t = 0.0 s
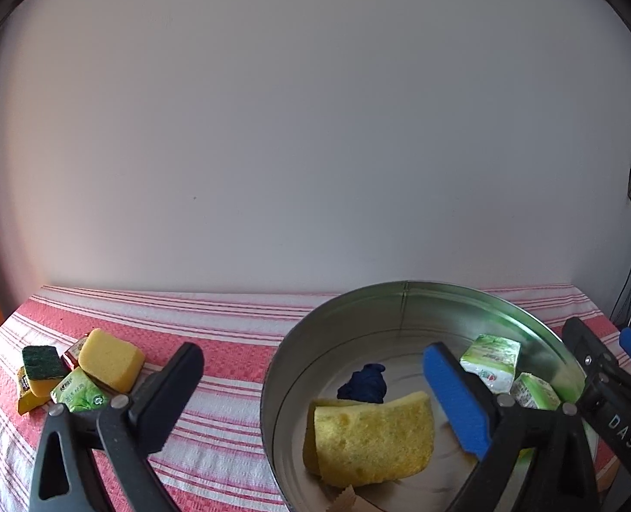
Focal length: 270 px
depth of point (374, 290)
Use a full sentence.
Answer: The scene depth at point (374, 290) is 230 millimeters.
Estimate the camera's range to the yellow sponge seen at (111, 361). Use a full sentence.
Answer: Measured from the camera, the yellow sponge seen at (111, 361) is 176 millimeters away.
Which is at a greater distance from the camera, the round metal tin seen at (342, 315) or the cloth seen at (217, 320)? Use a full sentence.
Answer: Of the two, the round metal tin seen at (342, 315) and the cloth seen at (217, 320), the farther is the cloth.
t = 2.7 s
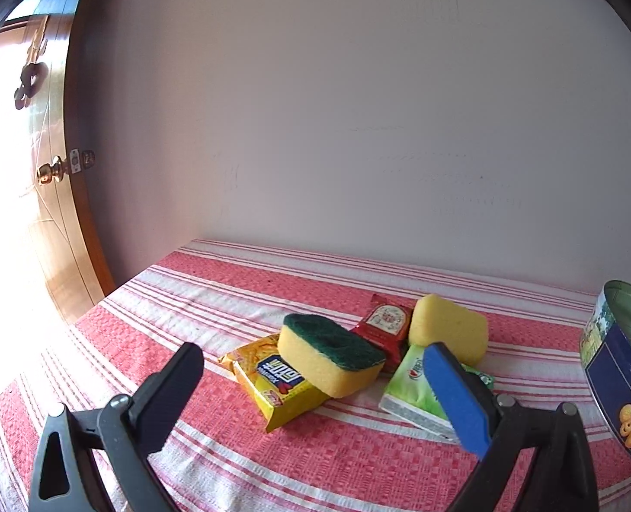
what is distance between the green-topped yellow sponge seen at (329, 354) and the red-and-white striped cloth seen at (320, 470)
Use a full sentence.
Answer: As the crow flies, the green-topped yellow sponge seen at (329, 354) to the red-and-white striped cloth seen at (320, 470) is 71 millimeters.
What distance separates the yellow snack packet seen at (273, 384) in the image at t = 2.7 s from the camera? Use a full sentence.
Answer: From where the picture was taken, the yellow snack packet seen at (273, 384) in the image at t = 2.7 s is about 154 millimeters away.
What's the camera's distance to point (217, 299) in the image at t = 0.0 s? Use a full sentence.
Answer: The z-distance from the camera to point (217, 299) in the image at t = 0.0 s is 330 millimeters.
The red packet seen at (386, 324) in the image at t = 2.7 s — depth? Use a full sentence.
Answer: The distance from the camera to the red packet seen at (386, 324) in the image at t = 2.7 s is 195 millimeters.
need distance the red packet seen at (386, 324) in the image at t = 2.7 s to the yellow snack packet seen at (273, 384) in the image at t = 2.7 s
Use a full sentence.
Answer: Measured in 3D, the distance from the red packet seen at (386, 324) in the image at t = 2.7 s to the yellow snack packet seen at (273, 384) in the image at t = 2.7 s is 96 millimeters.
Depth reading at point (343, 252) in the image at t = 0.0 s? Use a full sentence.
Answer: Point (343, 252) in the image at t = 0.0 s appears at a camera distance of 326 millimeters.
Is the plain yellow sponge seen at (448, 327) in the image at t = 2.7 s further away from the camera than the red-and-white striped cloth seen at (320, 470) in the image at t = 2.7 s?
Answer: yes
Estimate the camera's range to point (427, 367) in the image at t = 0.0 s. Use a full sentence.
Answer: From the lens, point (427, 367) in the image at t = 0.0 s is about 103 millimeters away.
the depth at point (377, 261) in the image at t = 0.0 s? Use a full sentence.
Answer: Looking through the camera, point (377, 261) in the image at t = 0.0 s is about 330 millimeters away.
